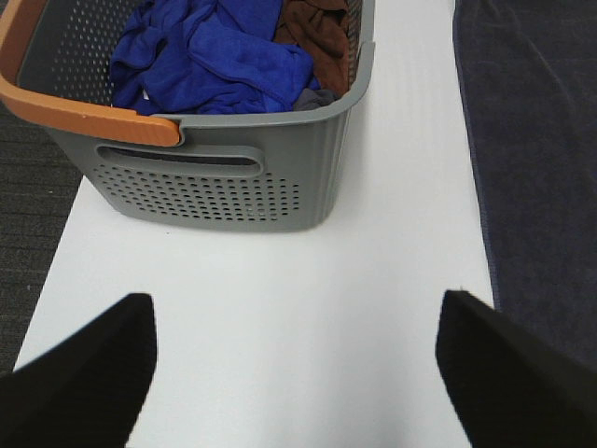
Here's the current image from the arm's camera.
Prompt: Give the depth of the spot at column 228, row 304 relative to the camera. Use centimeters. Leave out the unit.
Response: 42.8

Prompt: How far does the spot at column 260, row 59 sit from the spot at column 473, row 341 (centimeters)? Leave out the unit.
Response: 42.8

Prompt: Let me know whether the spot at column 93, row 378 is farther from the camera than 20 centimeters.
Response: No

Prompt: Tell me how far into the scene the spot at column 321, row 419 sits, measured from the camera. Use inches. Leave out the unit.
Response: 15.0

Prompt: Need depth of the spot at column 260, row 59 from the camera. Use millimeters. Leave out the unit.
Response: 481

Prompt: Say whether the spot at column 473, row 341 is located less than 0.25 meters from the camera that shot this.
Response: Yes

